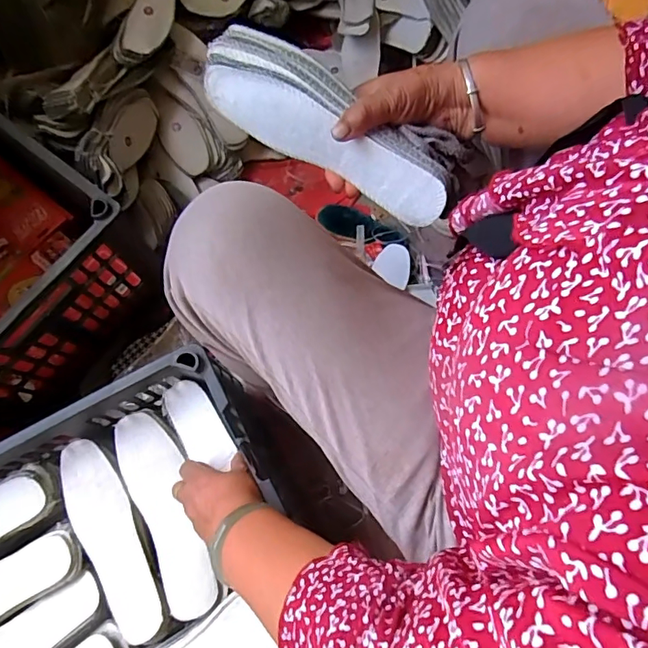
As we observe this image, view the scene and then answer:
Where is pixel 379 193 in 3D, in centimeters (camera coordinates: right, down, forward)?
(4.9, -11.4, 42.5)

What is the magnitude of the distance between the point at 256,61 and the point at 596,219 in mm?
302

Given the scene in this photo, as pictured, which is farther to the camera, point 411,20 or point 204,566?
point 411,20

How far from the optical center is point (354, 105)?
38.3 cm

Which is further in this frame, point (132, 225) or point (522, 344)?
point (132, 225)

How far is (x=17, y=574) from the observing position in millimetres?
550

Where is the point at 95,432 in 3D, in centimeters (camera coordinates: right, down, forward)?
(-28.0, 13.2, 59.4)

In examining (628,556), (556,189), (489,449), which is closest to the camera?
(628,556)

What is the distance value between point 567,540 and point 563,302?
9.2 centimetres

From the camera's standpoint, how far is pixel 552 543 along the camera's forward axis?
0.165 meters

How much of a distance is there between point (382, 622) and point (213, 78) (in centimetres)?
42.9

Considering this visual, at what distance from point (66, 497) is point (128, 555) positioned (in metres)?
0.102

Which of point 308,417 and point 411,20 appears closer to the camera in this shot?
point 308,417

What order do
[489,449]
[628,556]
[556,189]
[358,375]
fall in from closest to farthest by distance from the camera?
[628,556], [489,449], [556,189], [358,375]

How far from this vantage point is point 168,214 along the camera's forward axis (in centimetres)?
82.8

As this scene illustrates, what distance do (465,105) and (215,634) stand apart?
563 millimetres

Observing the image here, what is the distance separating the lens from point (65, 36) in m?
0.900

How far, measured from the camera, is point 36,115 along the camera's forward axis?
2.449 feet

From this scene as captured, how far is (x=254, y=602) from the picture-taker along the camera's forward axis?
392 mm

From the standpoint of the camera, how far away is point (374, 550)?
70.4 cm

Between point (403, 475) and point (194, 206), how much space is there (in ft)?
0.869

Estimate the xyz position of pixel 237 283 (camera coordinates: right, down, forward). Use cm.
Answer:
(-6.3, -2.9, 35.1)

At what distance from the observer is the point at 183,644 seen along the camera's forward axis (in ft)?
1.659
